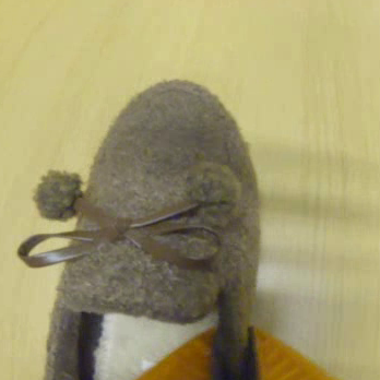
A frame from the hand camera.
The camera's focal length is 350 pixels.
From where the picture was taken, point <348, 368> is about 15 centimeters away.
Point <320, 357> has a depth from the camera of 16 centimeters.
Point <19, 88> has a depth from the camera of 24 centimeters.
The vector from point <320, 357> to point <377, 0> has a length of 40 centimeters.
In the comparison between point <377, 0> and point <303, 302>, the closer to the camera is point <303, 302>.
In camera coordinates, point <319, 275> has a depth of 18 centimeters.
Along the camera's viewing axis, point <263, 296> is 17 centimeters out.
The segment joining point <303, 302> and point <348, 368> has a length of 5 centimeters.
